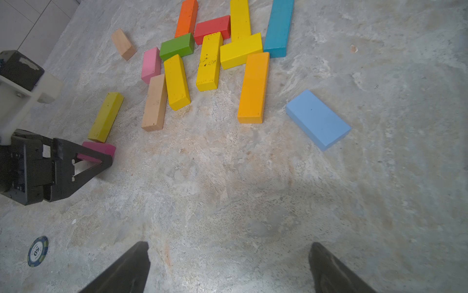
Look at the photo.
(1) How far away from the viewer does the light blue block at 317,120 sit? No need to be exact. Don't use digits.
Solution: seventeen centimetres
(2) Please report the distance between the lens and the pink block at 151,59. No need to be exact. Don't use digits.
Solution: thirty centimetres
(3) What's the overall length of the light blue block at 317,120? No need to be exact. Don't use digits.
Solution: six centimetres
